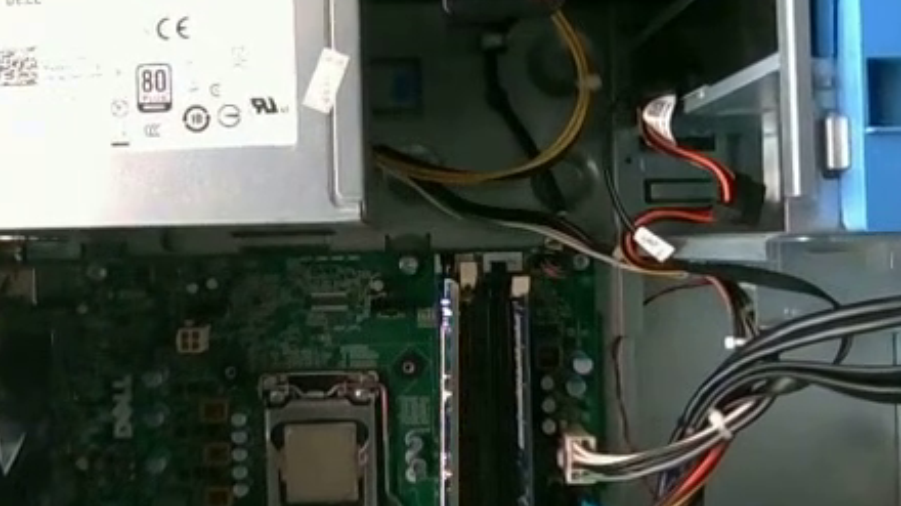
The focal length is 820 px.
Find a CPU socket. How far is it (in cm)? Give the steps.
Position in the image: (320, 414)
Endpoints: (267, 452), (379, 452)
Span in pixels = 379 - 267 = 112 px
Actual span ~ 4.7 cm
Depth = focal length * actual span / span in pixels = 820 * 4.7 / 112 = 34.4 cm
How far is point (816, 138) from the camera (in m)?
0.201
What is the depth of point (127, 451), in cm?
34.2
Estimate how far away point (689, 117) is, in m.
0.292
